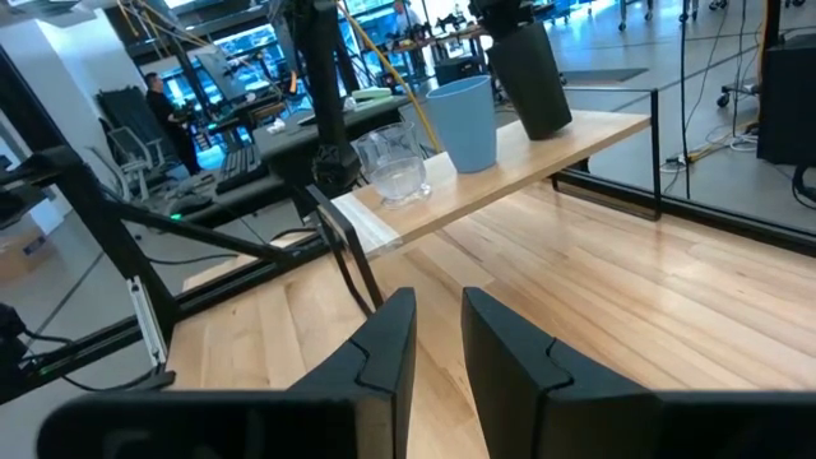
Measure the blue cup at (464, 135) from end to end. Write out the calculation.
Physical size ≈ 11.4 cm
Edge pixels: (457, 80), (470, 172)
Size in the image = √((470 - 457)² + (172 - 80)²) = 93 px
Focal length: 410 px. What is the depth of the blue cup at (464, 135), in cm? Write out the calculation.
Distance = focal length · physical size / size in the image = 410 · 11.4 / 93 = 50.3 cm
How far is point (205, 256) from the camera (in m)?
0.845
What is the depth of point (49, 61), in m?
3.605
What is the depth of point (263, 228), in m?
1.042
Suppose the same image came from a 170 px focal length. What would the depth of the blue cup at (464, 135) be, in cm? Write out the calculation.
Distance = focal length · physical size / size in the image = 170 · 11.4 / 93 = 20.8 cm
